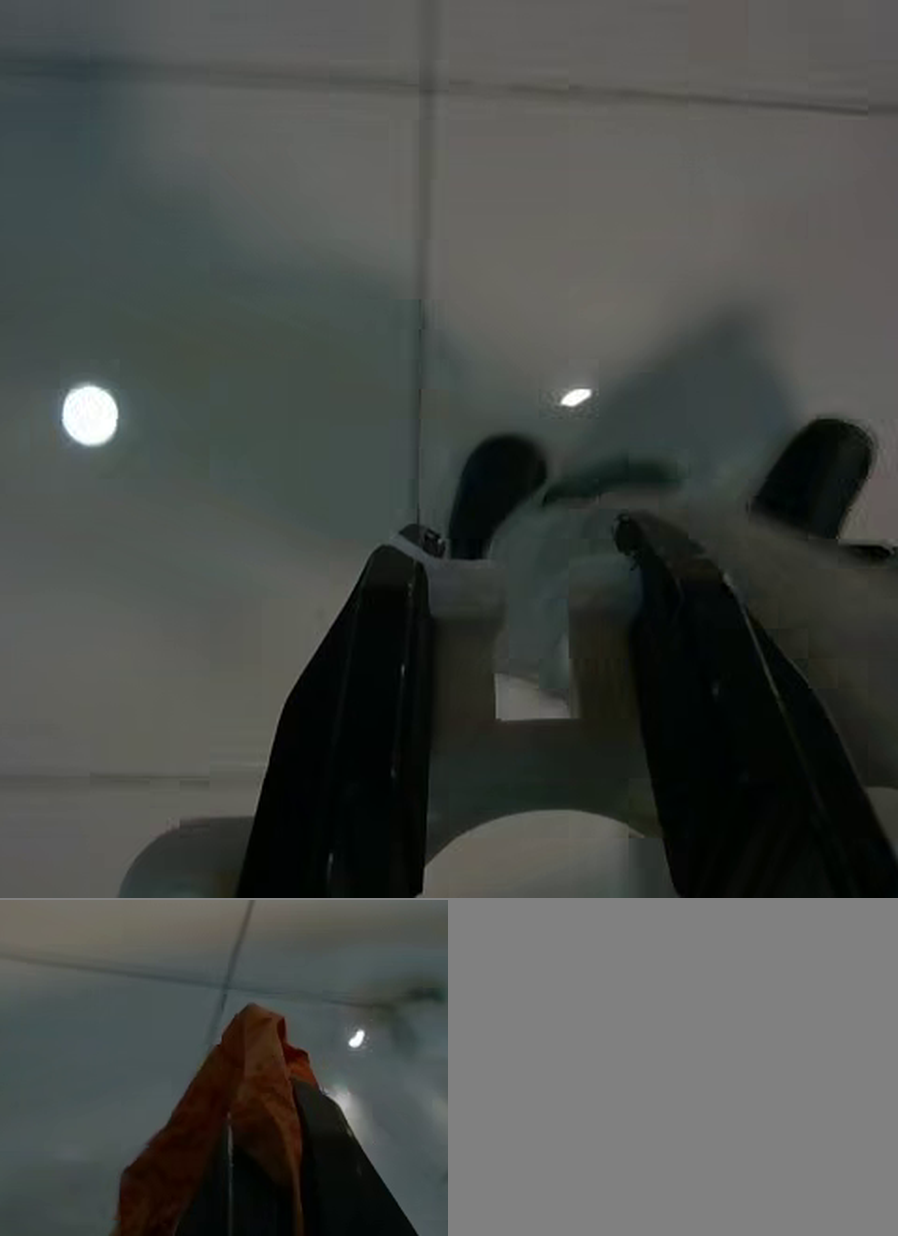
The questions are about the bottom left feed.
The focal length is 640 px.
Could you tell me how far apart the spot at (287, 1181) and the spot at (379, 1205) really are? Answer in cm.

1.2cm

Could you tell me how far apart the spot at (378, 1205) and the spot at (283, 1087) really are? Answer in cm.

2.3cm

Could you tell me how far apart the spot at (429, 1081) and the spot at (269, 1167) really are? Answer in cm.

93.2cm

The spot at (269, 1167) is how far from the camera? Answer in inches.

3.2in

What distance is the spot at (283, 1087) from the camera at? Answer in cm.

9.3cm

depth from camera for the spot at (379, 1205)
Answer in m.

0.078m

